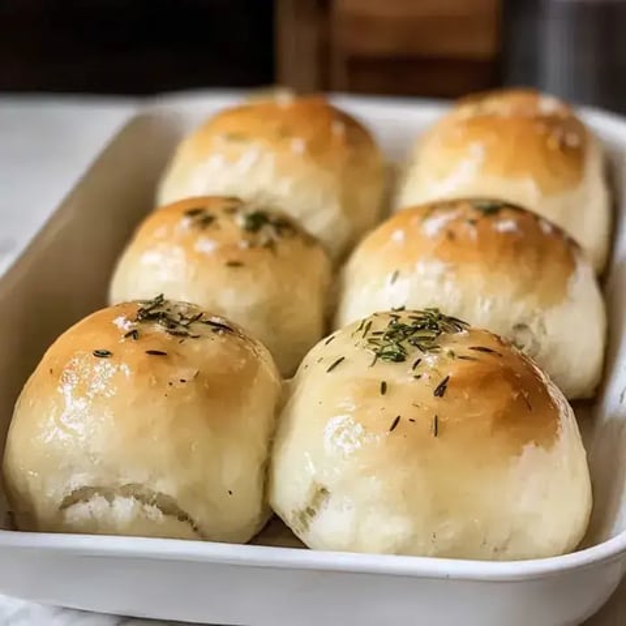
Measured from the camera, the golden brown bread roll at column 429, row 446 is 44.8 cm away.
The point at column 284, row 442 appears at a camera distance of 47.5 cm.
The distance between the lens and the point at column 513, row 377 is 46.7 cm.
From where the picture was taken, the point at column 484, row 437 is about 45.0 cm away.
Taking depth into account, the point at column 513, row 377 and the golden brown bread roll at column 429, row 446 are 3.5 cm apart.
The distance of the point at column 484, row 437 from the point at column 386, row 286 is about 11.6 cm.
